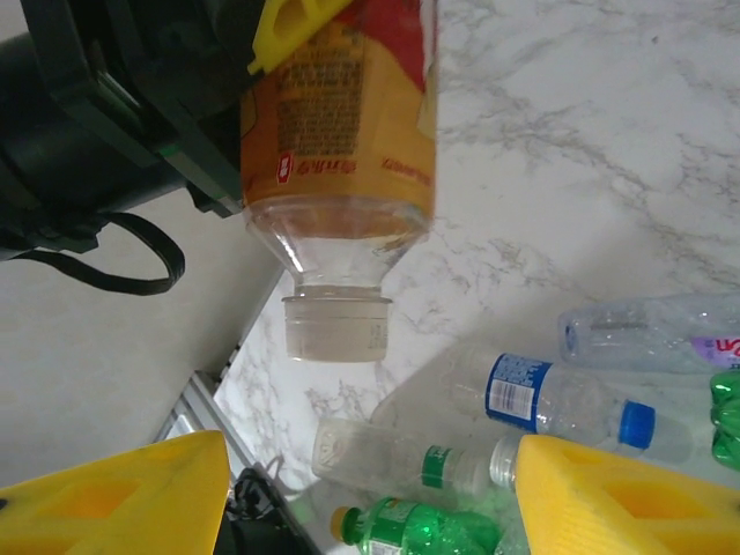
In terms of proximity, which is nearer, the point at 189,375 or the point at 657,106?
the point at 657,106

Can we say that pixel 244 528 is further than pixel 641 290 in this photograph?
Yes

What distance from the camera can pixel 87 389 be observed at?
0.62 m

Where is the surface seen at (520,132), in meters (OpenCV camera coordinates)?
(0.165, -0.162, 0.494)

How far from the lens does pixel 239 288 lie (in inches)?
28.13

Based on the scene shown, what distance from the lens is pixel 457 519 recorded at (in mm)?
356

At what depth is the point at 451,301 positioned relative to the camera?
0.48m

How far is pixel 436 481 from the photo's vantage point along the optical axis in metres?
0.38

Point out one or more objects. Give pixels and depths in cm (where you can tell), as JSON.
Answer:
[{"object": "blue-labelled clear bottle", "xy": [555, 399]}, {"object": "held bottle", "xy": [337, 116], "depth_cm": 11.5}, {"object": "green bottle", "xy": [416, 533], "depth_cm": 36.0}]

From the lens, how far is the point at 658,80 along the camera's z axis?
0.42 meters

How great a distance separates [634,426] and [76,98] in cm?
35.3

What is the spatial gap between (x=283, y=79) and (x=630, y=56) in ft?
1.51

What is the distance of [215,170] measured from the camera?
0.13m

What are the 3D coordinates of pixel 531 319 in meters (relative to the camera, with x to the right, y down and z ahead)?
(0.149, 0.035, 0.418)

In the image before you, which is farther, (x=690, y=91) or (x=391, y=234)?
(x=690, y=91)

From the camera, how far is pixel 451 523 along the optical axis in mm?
356

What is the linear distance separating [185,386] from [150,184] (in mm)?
658

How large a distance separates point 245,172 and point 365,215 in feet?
0.12
